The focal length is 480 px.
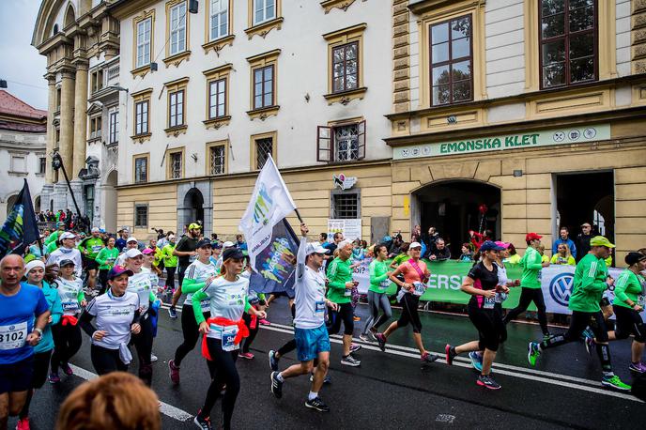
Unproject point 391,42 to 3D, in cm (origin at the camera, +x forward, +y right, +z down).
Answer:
(1758, 249, -630)

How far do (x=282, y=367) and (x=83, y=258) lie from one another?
8.78m

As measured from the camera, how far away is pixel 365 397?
5656 millimetres

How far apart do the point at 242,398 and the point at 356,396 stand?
134 centimetres

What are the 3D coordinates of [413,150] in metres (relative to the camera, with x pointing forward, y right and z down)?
(16.67, 3.14, -2.23)

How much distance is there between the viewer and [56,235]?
46.2 feet

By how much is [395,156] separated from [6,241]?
1259 centimetres

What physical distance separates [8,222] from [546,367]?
8.25 m

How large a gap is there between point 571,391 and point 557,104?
409 inches

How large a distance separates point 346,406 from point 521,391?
7.16ft

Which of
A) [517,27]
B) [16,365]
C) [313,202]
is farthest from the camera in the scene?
[313,202]

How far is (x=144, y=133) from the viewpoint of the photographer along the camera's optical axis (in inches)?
1096

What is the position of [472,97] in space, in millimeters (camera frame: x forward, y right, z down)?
(15539, 4837, -3806)

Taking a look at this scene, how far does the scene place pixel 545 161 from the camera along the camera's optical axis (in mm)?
14039

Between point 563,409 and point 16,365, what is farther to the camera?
point 563,409

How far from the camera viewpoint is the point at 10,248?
23.8 feet

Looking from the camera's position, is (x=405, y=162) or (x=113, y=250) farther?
(x=405, y=162)

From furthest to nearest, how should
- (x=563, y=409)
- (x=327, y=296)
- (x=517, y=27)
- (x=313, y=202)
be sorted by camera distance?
(x=313, y=202)
(x=517, y=27)
(x=327, y=296)
(x=563, y=409)

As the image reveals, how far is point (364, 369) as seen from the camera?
681 centimetres

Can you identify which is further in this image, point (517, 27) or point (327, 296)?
point (517, 27)

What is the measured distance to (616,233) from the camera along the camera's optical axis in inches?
511

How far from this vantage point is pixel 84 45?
35.5m

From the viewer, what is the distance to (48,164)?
39406 mm
